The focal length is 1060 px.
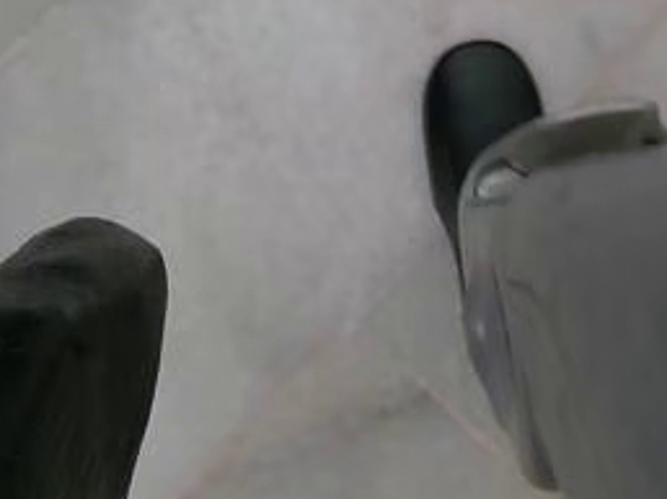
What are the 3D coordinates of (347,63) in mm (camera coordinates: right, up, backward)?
(8, 107, -599)

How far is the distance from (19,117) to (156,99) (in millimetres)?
81

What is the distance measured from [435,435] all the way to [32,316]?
1.881 feet

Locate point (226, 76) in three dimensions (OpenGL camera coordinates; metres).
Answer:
(-0.062, 0.100, -0.606)

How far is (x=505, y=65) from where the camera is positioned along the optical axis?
57.7 centimetres

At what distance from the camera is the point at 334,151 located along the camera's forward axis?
1.995ft

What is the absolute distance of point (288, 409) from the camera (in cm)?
63.9

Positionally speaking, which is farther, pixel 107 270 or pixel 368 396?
pixel 368 396

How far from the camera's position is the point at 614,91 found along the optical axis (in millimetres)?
589

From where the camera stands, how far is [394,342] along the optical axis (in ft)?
2.053

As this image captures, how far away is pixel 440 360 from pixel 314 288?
87 millimetres

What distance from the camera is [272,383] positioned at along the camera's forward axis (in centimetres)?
63.6

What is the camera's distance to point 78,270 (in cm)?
8.8

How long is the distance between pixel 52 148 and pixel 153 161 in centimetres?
6.0

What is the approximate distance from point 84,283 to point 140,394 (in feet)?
0.056

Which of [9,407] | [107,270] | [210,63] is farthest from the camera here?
[210,63]

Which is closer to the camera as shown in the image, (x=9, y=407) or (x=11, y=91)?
(x=9, y=407)

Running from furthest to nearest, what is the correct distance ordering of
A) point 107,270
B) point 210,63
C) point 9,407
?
point 210,63, point 107,270, point 9,407

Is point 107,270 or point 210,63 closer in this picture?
point 107,270

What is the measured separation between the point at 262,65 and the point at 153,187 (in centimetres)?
9.6

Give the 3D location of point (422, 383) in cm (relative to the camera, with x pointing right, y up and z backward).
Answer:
(5.4, -8.1, -62.9)

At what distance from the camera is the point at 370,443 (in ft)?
2.095

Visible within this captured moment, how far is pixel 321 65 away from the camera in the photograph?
1.969 feet
